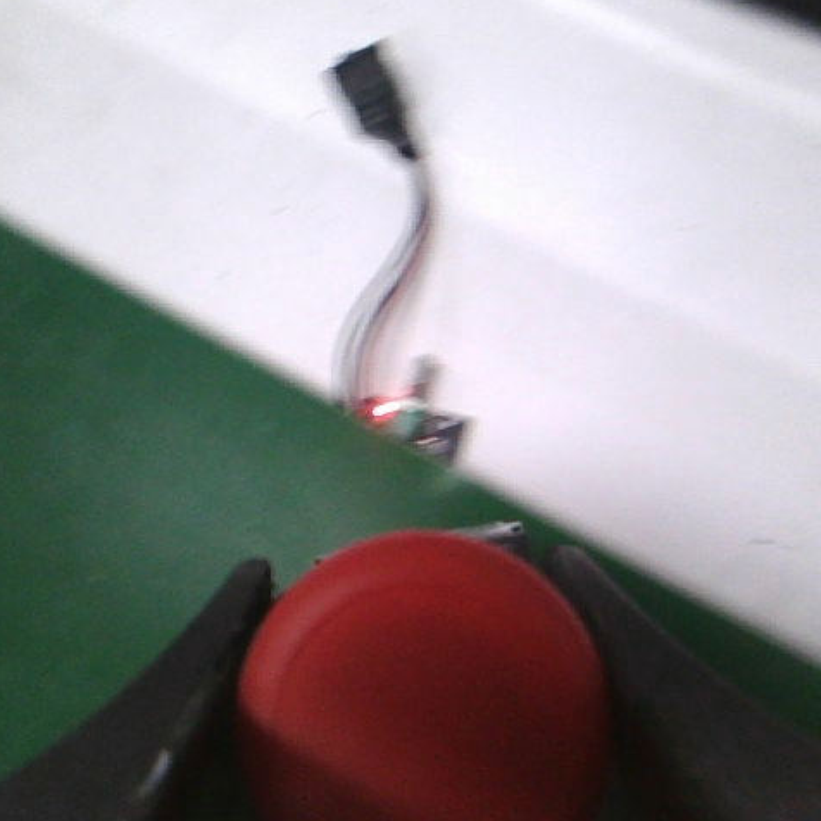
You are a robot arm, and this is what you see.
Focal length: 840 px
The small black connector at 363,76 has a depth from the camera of 28 cm.
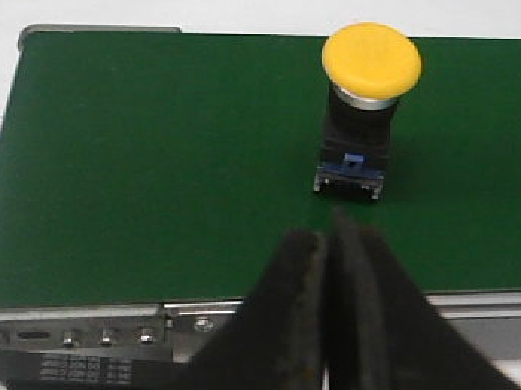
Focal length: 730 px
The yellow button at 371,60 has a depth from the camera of 28 cm.
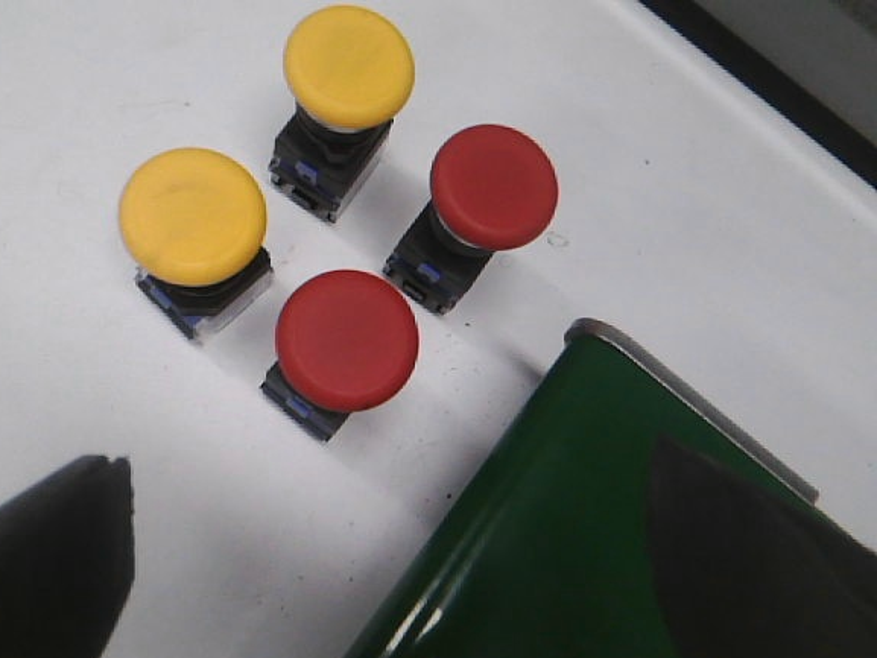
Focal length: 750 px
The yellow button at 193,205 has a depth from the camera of 20 cm.
